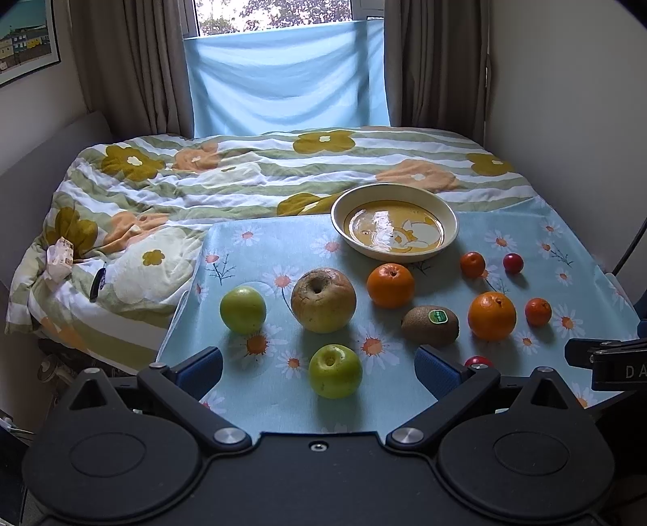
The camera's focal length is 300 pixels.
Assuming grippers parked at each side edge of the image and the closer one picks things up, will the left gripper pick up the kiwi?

No.

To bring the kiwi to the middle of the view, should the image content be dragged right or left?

Left.

